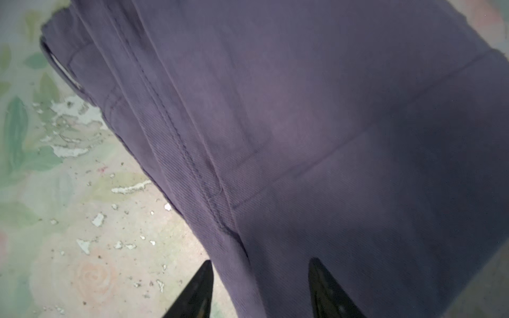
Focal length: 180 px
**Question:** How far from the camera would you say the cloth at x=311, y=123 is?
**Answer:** Around 5.3in.

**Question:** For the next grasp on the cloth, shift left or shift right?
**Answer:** right

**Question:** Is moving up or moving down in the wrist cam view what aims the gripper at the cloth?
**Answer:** I'd say up.

